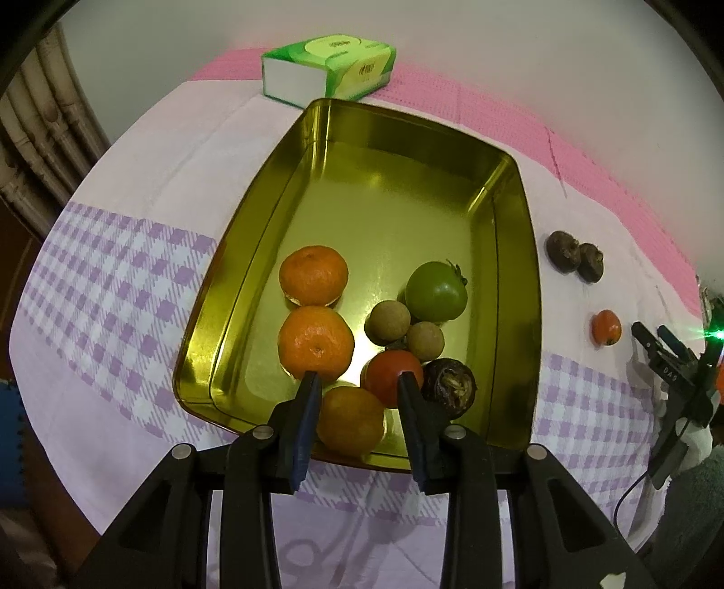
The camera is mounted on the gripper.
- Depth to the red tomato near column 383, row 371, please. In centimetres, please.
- Somewhere near 13.8 centimetres.
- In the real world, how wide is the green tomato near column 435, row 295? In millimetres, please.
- About 36 millimetres, judging by the image.
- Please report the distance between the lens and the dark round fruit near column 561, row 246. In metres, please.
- That's 0.201 metres.
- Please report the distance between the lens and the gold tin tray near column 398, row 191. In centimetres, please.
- Around 20.9 centimetres.
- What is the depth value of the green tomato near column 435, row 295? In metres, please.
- 0.152 metres.
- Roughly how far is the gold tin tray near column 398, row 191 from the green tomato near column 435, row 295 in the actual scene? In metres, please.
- Approximately 0.105 metres.
